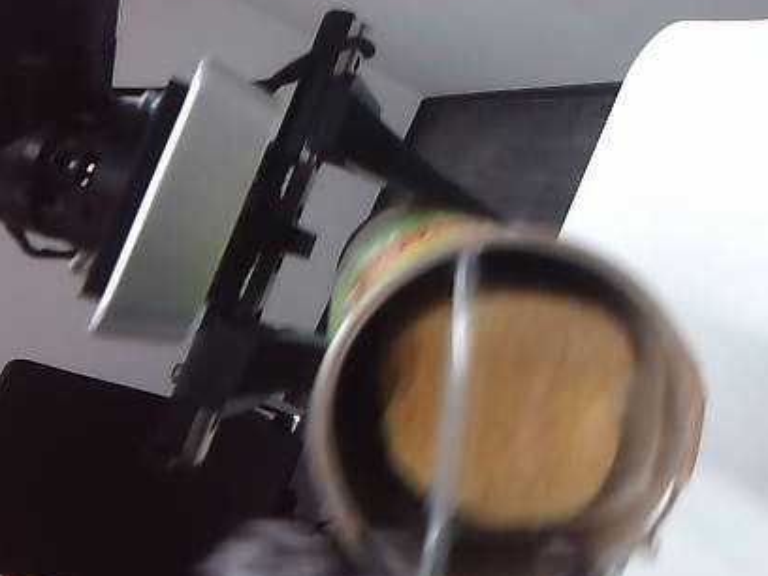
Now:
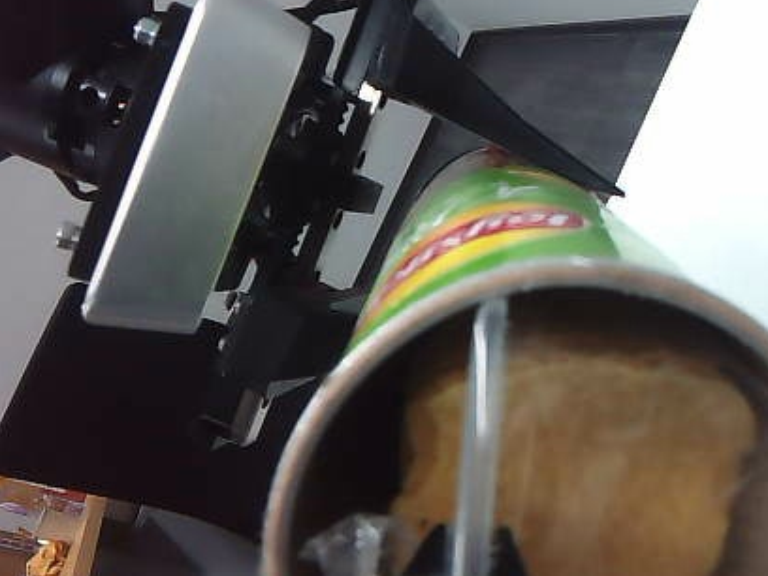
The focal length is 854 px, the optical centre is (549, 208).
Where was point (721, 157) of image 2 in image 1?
[650, 221]
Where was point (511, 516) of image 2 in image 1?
moved
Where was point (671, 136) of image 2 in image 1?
[604, 201]
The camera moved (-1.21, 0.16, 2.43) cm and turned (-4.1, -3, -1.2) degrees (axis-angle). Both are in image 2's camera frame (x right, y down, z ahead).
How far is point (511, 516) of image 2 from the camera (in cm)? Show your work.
Match in image 1: it moved, so can't triangulate
Estimated depth ≈ 9.4 cm
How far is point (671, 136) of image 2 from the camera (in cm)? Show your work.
Match in image 1: (604, 201)
Lens distortion: small
With the camera's turn undone = (604, 201) rotated by (4.1, 3, 1.2) degrees = (650, 141)
Parallax in x = 650 − 671 = -21 px
Pixels from centre = 650 − 549 = 101 px
Depth = (focal length × move right − pixels from centre × move ahead) ÷ parallax = (854 × (-1.21) − 101 × 2.43) ÷ (-21) = (-1033.34 − 245.43) ÷ (-21) = -1278.77 ÷ (-21) = 60.9 cm
